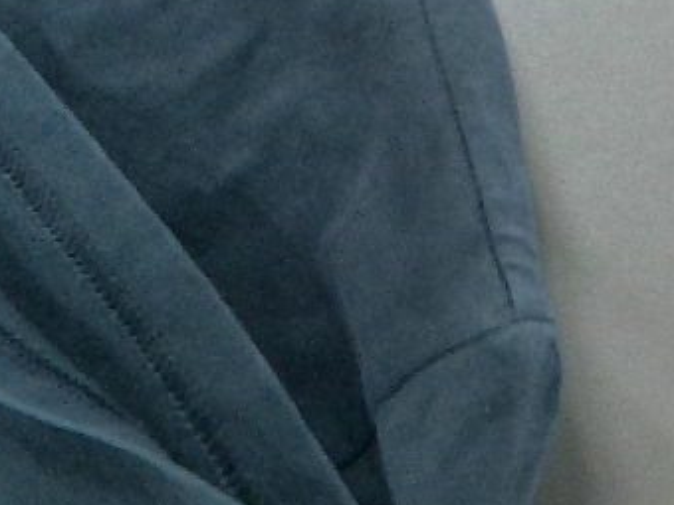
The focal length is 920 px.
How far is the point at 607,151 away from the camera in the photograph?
19.6cm

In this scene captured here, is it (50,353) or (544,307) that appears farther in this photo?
(50,353)

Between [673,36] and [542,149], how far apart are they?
3.8 centimetres

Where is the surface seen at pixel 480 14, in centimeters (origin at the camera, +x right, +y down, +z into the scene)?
(3.1, -5.1, 19.4)

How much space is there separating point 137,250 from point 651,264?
0.108 m

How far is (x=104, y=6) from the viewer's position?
21.3 cm

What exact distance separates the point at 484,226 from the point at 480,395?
1.32 inches

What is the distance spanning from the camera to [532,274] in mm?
174

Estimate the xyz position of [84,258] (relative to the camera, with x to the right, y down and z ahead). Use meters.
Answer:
(-0.053, 0.001, 0.193)

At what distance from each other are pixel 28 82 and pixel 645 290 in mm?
142

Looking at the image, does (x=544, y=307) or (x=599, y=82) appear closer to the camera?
(x=544, y=307)

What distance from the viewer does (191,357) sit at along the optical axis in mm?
187

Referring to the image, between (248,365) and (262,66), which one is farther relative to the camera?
(262,66)

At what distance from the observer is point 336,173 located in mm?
199

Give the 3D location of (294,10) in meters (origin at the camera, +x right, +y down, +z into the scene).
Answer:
(-0.010, -0.055, 0.206)

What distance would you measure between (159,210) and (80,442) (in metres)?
0.052

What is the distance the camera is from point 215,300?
0.622 ft

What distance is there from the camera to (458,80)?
0.626 feet

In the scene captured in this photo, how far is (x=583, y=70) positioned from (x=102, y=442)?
0.424 ft

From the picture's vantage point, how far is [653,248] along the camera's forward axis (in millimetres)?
192

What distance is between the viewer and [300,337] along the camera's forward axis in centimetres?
19.5
